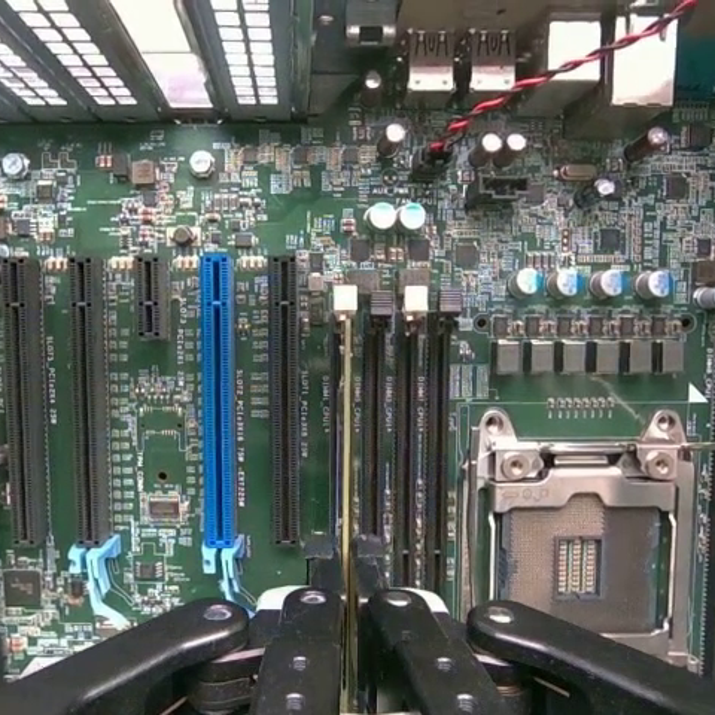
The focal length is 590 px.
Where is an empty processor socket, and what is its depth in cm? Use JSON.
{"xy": [580, 550], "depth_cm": 19.3}
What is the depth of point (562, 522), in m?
0.19
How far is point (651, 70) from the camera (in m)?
0.16
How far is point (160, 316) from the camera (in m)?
0.18
